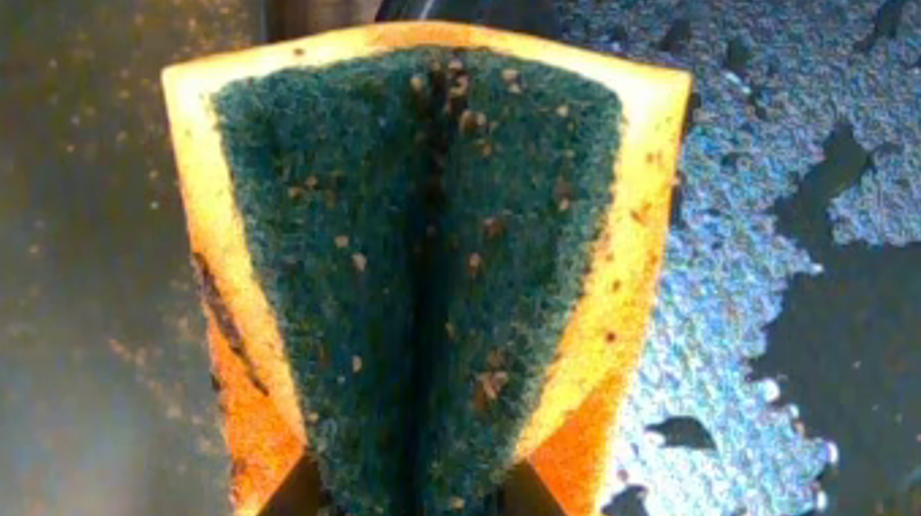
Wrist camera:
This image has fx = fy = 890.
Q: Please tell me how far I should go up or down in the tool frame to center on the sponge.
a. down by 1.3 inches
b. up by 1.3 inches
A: b.
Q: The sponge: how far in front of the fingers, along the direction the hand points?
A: 0.5 inches
